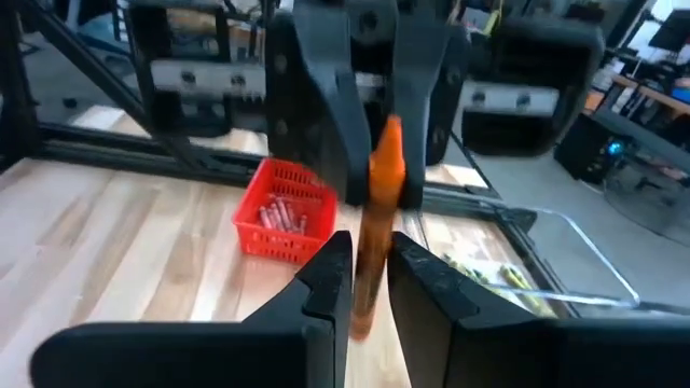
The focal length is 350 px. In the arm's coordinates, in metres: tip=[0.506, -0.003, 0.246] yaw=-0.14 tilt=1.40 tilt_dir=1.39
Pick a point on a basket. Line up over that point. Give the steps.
Basket: pixel (284, 181)
Where the gripper would land: (375, 252)
Offset right in the image ~ -0.057 m
Offset up in the image ~ 0.367 m
Image right, in the arm's axes = (cos(yaw), sin(yaw)) = (cos(-0.14), sin(-0.14)) = (0.990, -0.140)
Image up, in the arm's axes = (-sin(yaw), cos(yaw)) = (0.140, 0.990)
Move = offset right * image right + offset up * image up = -0.057 * (0.990, -0.140) + 0.367 * (0.140, 0.990) = (-0.005, 0.371) m
Target = tip + move = (0.506, -0.003) + (-0.005, 0.371) = (0.501, 0.368) m
Distance to move = sqrt((-0.005)**2 + 0.371**2) = 0.371 m
Already lined up (within 0.02 m)? 0.371 >= 0.02, so no
